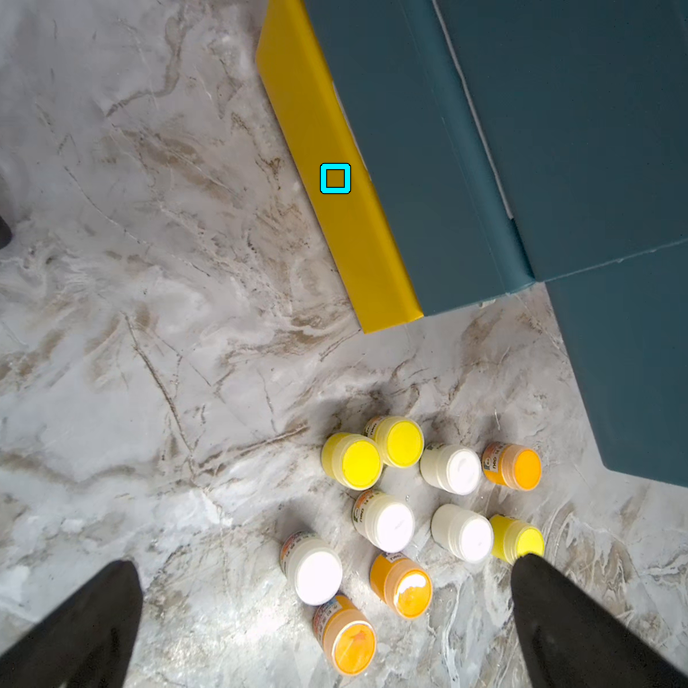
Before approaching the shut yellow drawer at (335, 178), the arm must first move 7 millimeters to the right and 74 millimeters up.
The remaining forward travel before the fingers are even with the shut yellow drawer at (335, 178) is 205 millimeters.
